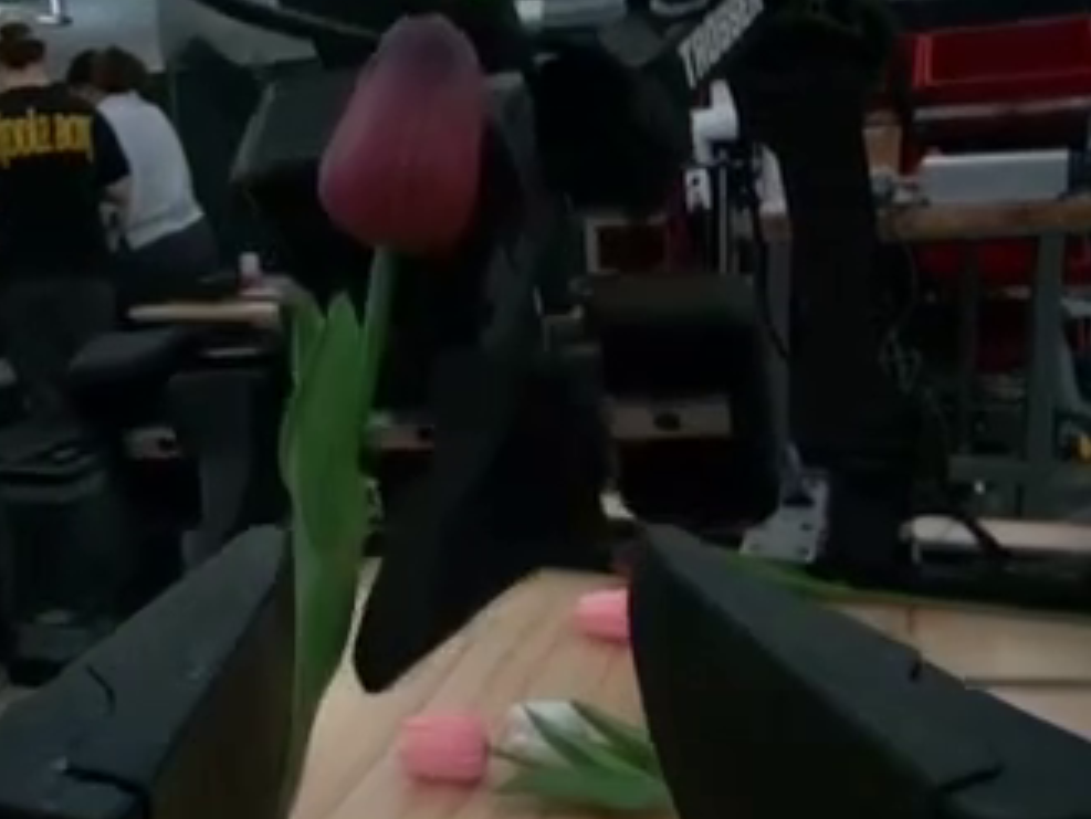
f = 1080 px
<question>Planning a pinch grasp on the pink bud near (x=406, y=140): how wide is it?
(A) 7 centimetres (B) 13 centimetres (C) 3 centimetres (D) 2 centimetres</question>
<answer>C</answer>
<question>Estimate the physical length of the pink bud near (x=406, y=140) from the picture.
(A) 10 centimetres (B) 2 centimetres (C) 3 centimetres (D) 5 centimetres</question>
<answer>D</answer>
